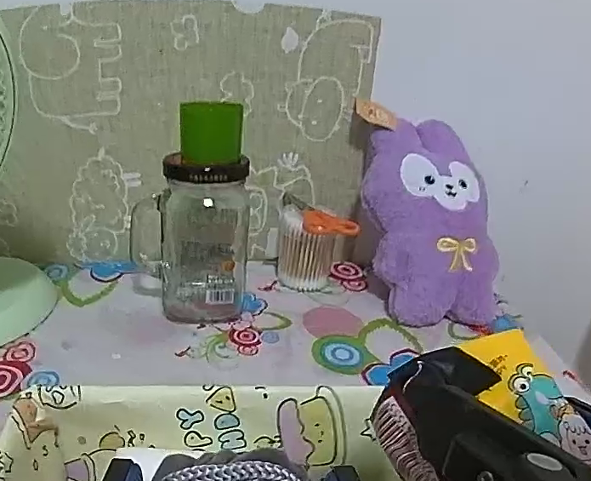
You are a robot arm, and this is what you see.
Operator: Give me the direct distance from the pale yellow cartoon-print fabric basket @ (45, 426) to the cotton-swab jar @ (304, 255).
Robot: approx. 35.3 centimetres
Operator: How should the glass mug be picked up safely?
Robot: Gently, keeping it upright
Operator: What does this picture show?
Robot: A table with a floral cover holds a glass mug jar with a green object on its lid, a container of cotton swabs with orange-handled scissors on top, and a purple plush toy, with a cartoon-print fabric container in front.
